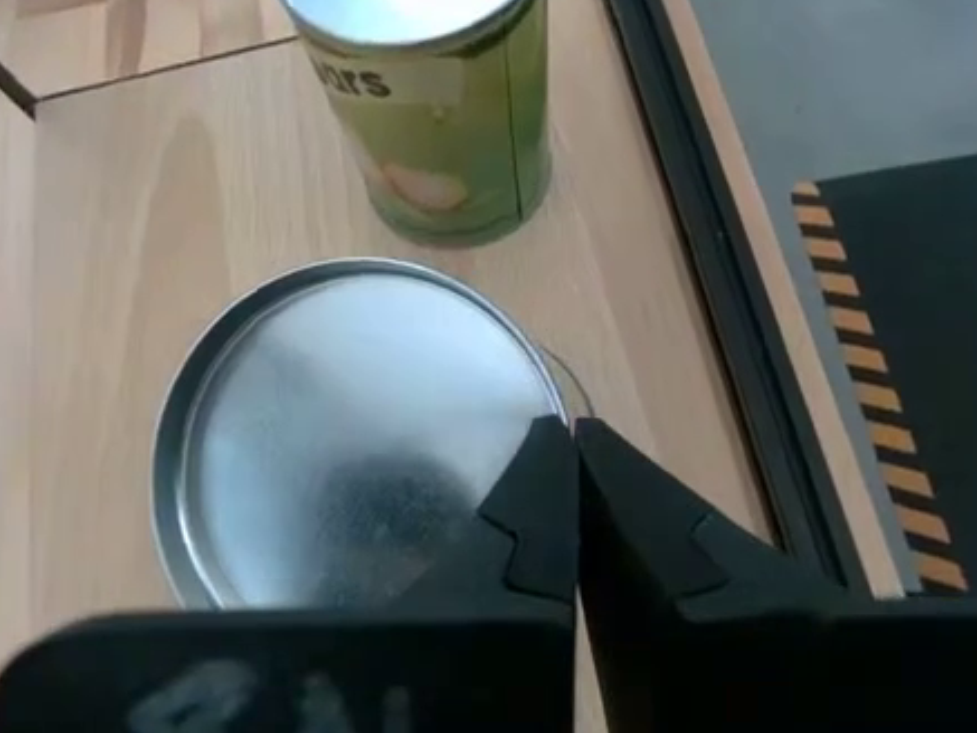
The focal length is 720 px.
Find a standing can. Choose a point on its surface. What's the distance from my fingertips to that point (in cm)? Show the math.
Where the fingertips would meet: pixel (575, 460), depth: about 10.9 cm
Standing can: pixel (421, 74), depth: about 17.3 cm
Ahead = object depth - fingertip depth = 17.3 - 10.9 = 6.4 cm
Right of the fingertips: about -3.1 cm
Down from the fingertips: about -8.1 cm
Straight-line distance = sqrt(ahead^2 + right^2 + down^2) = sqrt(6.4^2 + (-3.1)^2 + (-8.1)^2) = 10.8 cm
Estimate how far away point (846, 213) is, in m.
1.078
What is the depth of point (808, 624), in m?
0.040
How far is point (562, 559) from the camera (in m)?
0.064
